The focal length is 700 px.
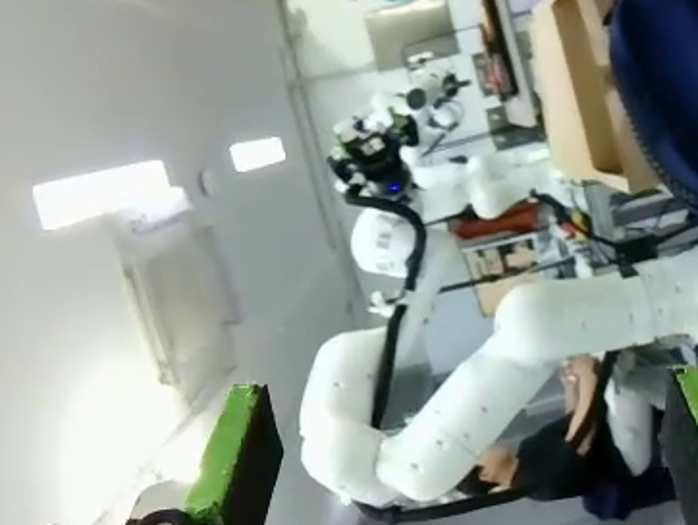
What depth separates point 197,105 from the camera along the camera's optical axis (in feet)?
12.863

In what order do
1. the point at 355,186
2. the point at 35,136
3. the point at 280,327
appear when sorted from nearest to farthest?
the point at 355,186 → the point at 35,136 → the point at 280,327

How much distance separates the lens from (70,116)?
267.9 cm

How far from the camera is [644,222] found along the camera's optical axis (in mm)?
2378

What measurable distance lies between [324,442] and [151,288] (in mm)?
2181

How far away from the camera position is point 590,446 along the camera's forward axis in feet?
8.958

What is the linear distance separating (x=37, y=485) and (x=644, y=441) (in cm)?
227.0

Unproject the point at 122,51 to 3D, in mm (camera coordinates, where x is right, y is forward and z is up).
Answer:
(-1112, 3193, 995)

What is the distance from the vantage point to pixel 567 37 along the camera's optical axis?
0.810 m

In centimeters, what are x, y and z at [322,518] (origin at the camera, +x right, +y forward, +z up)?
(-18.4, 418.6, -157.8)

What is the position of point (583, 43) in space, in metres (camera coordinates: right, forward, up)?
(0.286, 0.807, 0.269)

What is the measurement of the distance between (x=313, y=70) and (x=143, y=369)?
3.730 m

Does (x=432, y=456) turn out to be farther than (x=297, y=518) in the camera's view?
No

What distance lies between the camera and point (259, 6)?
539.1 centimetres

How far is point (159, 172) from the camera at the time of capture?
130.89 inches

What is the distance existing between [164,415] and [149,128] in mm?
1373

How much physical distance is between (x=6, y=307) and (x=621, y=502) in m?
2.505

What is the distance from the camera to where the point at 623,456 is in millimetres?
2711

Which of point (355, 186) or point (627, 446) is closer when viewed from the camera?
point (355, 186)

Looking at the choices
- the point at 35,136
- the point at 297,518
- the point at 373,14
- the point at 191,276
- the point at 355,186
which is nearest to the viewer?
the point at 355,186

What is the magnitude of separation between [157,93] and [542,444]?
250.2 centimetres

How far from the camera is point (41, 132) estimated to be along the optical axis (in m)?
2.468

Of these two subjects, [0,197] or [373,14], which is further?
[373,14]
